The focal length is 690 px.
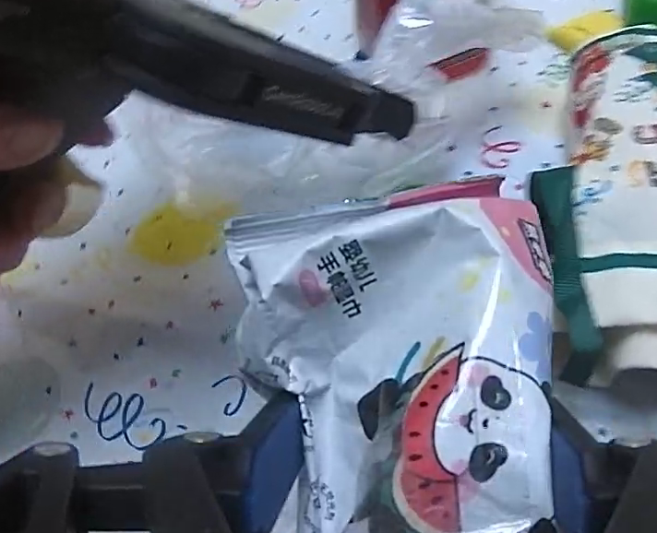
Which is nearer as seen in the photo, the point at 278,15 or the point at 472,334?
the point at 472,334

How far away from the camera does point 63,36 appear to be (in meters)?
0.145

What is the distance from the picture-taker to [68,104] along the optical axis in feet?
0.549

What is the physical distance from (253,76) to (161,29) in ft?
0.087

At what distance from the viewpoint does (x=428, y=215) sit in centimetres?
13.9

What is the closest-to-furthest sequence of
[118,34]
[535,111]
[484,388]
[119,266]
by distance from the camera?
[484,388] → [118,34] → [119,266] → [535,111]

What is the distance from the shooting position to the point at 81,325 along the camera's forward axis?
0.289 meters

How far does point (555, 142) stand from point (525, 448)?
0.238 m

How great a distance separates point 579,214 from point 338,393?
14.3 cm

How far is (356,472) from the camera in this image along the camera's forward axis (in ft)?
0.417

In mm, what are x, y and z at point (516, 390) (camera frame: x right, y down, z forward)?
(34, 23, 122)

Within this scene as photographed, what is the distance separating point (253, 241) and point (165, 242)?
17.8 cm

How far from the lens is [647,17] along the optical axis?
31.9cm

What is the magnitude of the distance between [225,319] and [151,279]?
43 mm

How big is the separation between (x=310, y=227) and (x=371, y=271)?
0.016 meters

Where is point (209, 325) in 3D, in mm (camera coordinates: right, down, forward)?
(-50, 24, 281)

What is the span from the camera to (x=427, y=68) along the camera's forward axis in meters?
0.267

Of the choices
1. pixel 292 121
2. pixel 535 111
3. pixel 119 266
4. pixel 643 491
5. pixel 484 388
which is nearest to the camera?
pixel 643 491

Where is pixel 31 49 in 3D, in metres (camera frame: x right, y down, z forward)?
(-0.070, -0.049, 0.143)

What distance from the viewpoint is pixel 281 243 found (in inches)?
5.59

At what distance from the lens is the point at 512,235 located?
137 millimetres

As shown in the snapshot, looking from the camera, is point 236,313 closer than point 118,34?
No

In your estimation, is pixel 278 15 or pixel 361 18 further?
pixel 278 15
